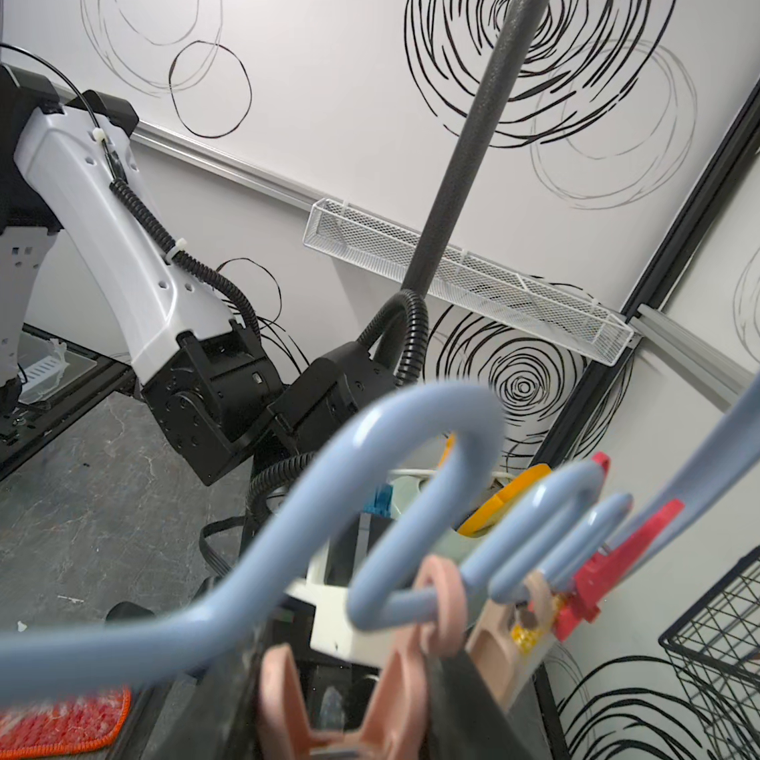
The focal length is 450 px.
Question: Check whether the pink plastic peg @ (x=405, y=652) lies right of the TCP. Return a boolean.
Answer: true

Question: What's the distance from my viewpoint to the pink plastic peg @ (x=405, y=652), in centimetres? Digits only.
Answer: 7.2

